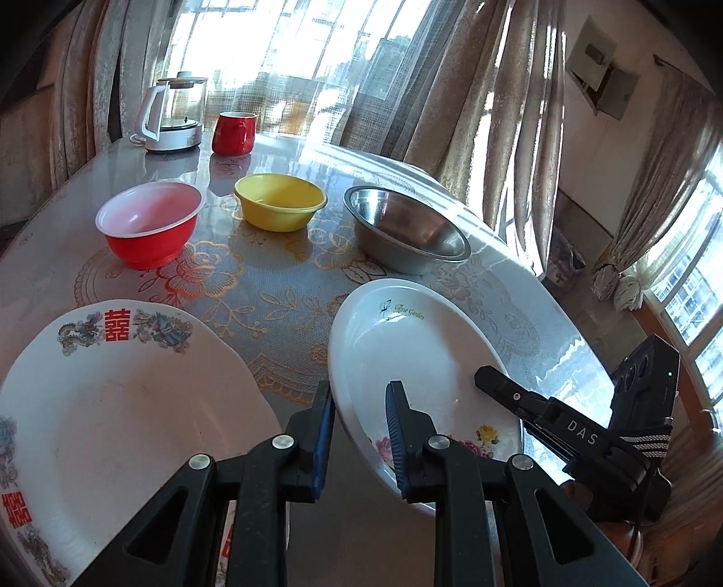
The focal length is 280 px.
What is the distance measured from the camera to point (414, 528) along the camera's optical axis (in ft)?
0.446

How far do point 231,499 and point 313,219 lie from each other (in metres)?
0.338

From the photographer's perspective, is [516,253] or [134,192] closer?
[134,192]

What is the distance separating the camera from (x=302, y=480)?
0.066 m

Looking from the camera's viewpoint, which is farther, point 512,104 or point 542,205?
point 542,205

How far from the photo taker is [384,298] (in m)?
0.172

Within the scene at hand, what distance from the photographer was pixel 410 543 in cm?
12.8

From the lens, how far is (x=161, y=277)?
20.3 centimetres

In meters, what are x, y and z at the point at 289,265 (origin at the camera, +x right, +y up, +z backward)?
(-0.068, 0.049, -0.270)

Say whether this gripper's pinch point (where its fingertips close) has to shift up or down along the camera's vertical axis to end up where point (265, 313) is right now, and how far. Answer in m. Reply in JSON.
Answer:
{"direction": "up", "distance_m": 0.035}

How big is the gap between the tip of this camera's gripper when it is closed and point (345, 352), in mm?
17

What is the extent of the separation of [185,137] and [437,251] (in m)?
0.518

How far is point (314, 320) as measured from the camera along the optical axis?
0.231m

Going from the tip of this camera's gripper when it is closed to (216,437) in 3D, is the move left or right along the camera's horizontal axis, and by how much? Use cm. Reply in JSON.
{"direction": "left", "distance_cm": 6.9}

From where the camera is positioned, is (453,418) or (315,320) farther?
(315,320)

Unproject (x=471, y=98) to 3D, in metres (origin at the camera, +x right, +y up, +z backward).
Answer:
(0.412, 0.776, -0.708)

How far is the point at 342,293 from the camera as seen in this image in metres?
0.267

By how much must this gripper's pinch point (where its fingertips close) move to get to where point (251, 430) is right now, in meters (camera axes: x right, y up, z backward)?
(-0.051, -0.022, 0.011)

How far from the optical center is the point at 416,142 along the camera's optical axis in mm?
879

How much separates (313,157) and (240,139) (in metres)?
0.196

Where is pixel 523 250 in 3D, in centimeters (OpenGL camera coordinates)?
(83.9, 31.9, -119.5)

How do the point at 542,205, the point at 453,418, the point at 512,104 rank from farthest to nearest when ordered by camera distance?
the point at 542,205 > the point at 512,104 > the point at 453,418

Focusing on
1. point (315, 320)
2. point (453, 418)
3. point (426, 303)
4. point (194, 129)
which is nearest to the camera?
point (453, 418)

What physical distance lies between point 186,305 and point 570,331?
58.8 cm

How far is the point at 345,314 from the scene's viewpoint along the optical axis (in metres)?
0.137

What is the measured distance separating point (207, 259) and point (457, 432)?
0.261 meters

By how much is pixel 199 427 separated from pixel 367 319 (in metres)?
0.113
